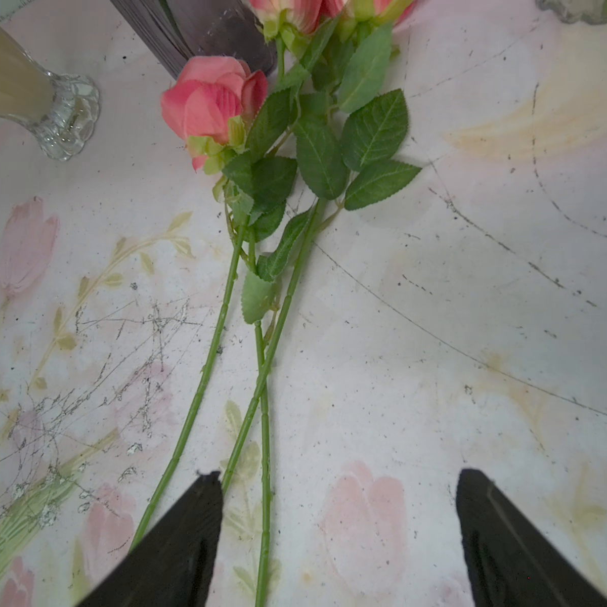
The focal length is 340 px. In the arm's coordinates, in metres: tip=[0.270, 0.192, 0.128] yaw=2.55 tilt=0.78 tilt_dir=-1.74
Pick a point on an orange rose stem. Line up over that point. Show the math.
Orange rose stem: at (237, 245)
Going straight down, the gripper lands at: (411, 434)
Gap right in the image ≈ -0.113 m
Gap up in the image ≈ 0.117 m
Image right, in the arm's axes = (cos(yaw), sin(yaw)) = (cos(2.55), sin(2.55)) = (-0.830, 0.558)
Image up, in the arm's axes = (-sin(yaw), cos(yaw)) = (-0.558, -0.830)
Move = gap right × image right + gap up × image up = -0.113 × (-0.830, 0.558) + 0.117 × (-0.558, -0.830) = (0.029, -0.160) m
New position = tip + move = (0.270, 0.192) + (0.029, -0.160) = (0.299, 0.032) m
Distance to move = √(0.029² + (-0.160)²) = 0.163 m
Already lined up (within 0.02 m)? 0.163 ≥ 0.02, so no
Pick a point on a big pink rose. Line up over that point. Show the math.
Big pink rose: at (217, 91)
Going straight down, the gripper lands at: (411, 434)
Gap right in the image ≈ -0.111 m
Gap up in the image ≈ 0.206 m
Image right, in the arm's axes = (cos(yaw), sin(yaw)) = (cos(2.55), sin(2.55)) = (-0.830, 0.558)
Image up, in the arm's axes = (-sin(yaw), cos(yaw)) = (-0.558, -0.830)
Move = gap right × image right + gap up × image up = -0.111 × (-0.830, 0.558) + 0.206 × (-0.558, -0.830) = (-0.023, -0.233) m
New position = tip + move = (0.270, 0.192) + (-0.023, -0.233) = (0.247, -0.041) m
Distance to move = √((-0.023)² + (-0.233)²) = 0.234 m
Already lined up (within 0.02 m)? 0.234 ≥ 0.02, so no
